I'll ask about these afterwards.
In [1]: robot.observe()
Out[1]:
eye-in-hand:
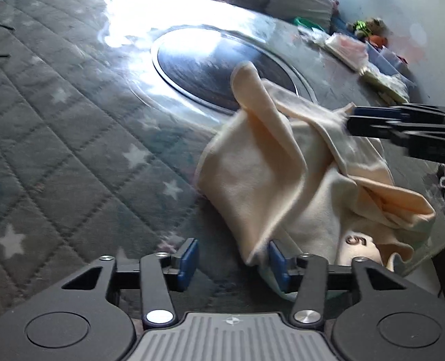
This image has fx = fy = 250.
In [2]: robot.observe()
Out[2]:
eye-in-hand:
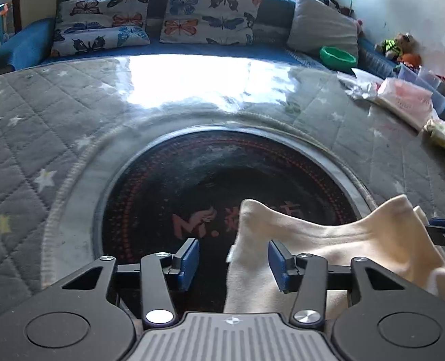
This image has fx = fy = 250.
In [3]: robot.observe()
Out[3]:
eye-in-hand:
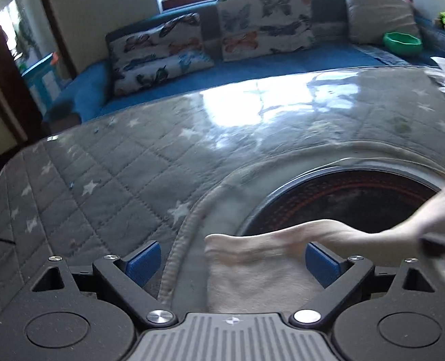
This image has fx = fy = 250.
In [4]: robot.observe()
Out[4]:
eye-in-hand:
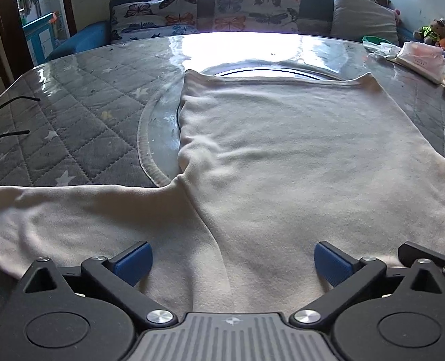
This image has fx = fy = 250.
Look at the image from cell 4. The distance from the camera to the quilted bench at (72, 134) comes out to 250 mm.
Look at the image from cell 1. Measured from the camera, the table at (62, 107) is 207 mm away.
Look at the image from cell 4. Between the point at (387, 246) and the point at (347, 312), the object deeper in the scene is the point at (387, 246).
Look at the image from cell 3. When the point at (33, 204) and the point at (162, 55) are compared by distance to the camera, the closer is the point at (33, 204).
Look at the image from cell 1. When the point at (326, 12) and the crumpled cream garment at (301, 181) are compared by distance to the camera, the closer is the crumpled cream garment at (301, 181).
